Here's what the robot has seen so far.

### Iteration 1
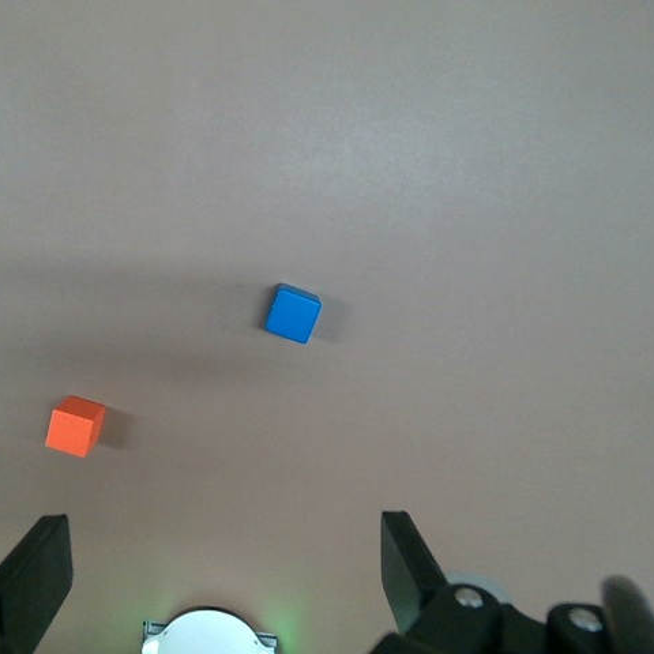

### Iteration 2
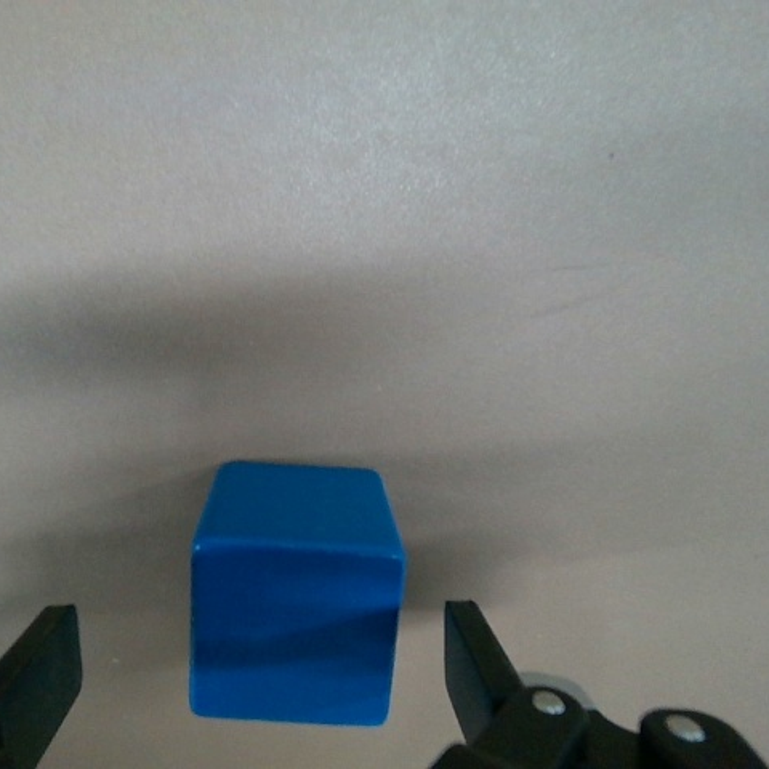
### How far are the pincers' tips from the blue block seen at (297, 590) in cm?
The blue block seen at (297, 590) is 2.7 cm away.

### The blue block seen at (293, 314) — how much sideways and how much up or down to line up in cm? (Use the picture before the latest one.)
Move 5.0 cm to the right and 2.8 cm up to align with the blue block seen at (293, 314).

